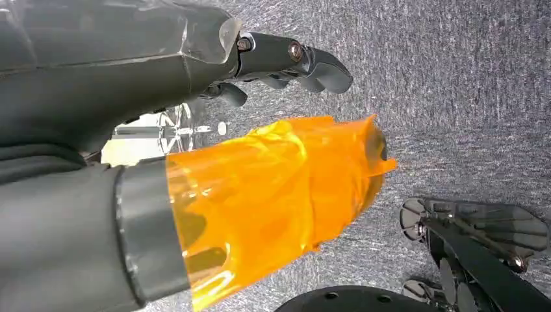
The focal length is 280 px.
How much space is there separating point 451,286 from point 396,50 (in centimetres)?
46.4

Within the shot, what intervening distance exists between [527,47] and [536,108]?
101 millimetres

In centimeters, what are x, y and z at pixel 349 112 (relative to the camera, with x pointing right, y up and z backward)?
(16.8, 10.8, -67.4)

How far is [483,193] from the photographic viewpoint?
51.2 centimetres

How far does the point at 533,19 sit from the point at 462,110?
0.168m

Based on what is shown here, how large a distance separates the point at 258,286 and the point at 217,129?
56.7 centimetres

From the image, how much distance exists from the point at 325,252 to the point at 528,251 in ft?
1.403

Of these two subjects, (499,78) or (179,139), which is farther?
(179,139)

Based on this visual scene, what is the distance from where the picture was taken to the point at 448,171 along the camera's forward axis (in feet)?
1.793

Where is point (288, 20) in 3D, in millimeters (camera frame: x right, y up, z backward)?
(24, 378, -765)

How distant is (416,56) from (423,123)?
0.457 feet

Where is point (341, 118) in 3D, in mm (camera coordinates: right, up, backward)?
(151, 96, -688)

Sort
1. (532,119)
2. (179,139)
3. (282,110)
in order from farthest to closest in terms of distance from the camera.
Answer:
(179,139), (282,110), (532,119)

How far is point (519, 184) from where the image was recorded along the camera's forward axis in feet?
1.563

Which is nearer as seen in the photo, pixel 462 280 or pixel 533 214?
pixel 462 280

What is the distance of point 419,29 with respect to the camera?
1.828ft

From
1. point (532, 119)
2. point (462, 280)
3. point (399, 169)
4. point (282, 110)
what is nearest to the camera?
point (462, 280)

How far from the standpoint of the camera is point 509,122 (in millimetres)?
478

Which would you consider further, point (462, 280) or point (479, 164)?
point (479, 164)

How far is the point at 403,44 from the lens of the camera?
0.580 metres

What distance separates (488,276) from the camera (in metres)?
0.292

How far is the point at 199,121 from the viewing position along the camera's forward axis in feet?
3.508

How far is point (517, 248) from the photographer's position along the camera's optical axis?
47.5 centimetres
